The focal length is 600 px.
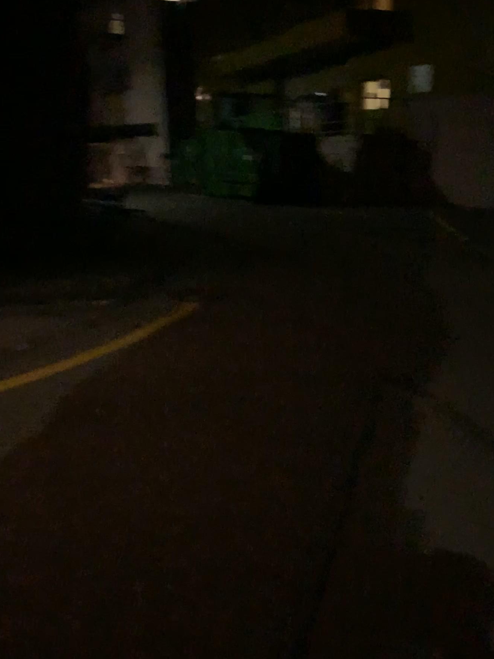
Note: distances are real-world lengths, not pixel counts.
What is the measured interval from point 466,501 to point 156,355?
262 centimetres

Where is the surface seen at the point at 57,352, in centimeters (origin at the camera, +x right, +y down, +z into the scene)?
(-146, 18, 462)

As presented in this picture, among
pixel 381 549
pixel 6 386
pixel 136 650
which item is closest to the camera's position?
pixel 136 650

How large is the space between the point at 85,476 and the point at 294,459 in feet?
3.44

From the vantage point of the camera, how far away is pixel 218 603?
2.09m

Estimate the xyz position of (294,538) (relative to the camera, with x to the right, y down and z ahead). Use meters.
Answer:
(0.19, 0.86, 2.47)

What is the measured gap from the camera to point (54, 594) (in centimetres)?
210

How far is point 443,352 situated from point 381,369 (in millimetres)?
688

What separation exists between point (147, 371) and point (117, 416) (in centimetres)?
78

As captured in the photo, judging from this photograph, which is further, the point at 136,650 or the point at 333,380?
the point at 333,380

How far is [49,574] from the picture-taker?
2.20 m

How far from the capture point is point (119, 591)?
2.13 metres

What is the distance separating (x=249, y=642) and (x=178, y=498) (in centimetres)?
90

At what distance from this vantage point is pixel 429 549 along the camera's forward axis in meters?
2.42

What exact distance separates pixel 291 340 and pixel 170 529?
2697mm

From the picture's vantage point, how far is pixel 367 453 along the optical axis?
319 cm

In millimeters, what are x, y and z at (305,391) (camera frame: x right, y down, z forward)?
(388, 412, 3985)

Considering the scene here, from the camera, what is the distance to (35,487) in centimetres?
276

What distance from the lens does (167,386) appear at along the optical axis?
4055 mm

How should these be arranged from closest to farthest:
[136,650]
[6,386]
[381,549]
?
[136,650], [381,549], [6,386]

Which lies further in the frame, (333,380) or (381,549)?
(333,380)

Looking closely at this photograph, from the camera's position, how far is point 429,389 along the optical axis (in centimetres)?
408
